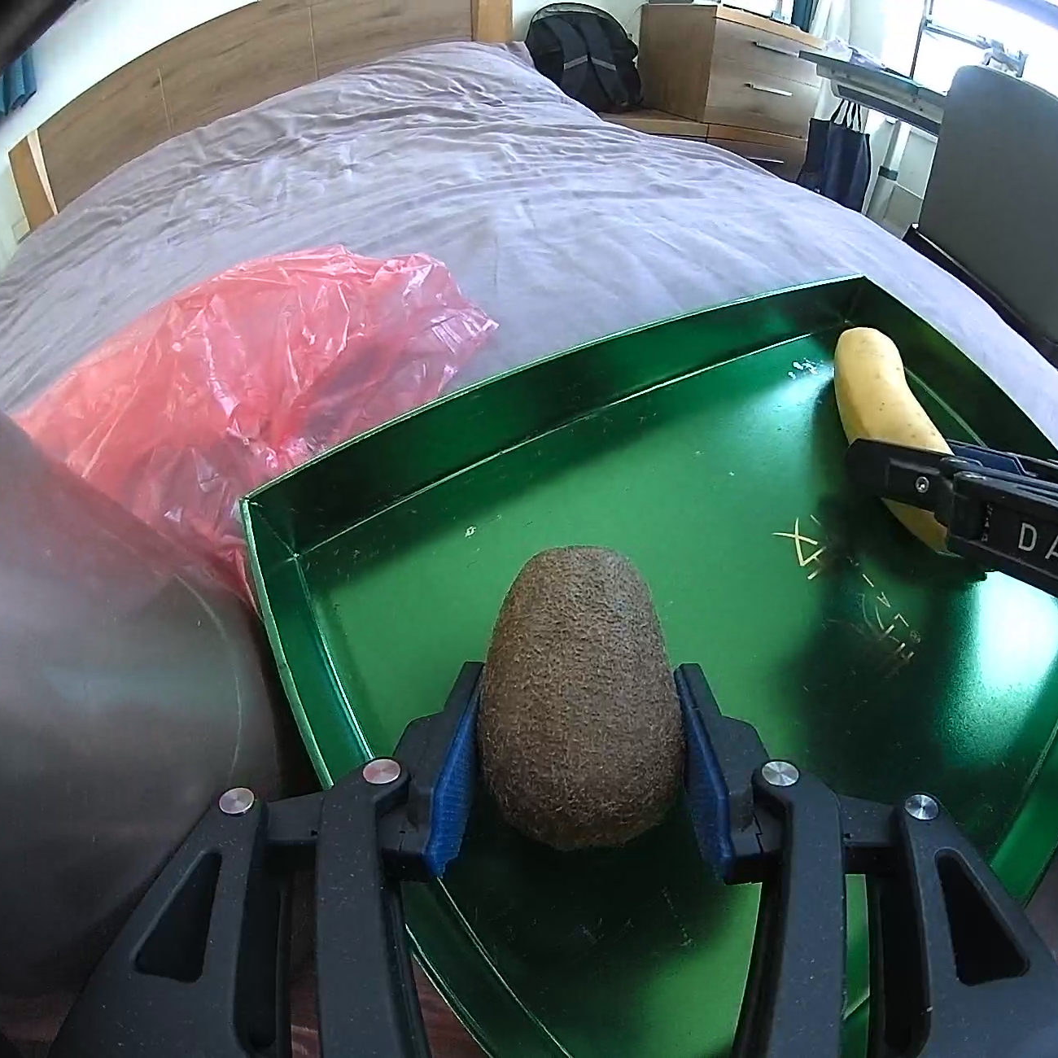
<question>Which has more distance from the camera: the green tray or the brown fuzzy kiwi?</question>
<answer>The green tray.</answer>
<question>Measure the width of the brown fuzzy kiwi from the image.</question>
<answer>About 4.0 centimetres.</answer>
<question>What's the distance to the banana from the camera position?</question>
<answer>About 15.6 centimetres.</answer>
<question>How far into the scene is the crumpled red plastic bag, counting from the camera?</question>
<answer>About 12.8 centimetres.</answer>
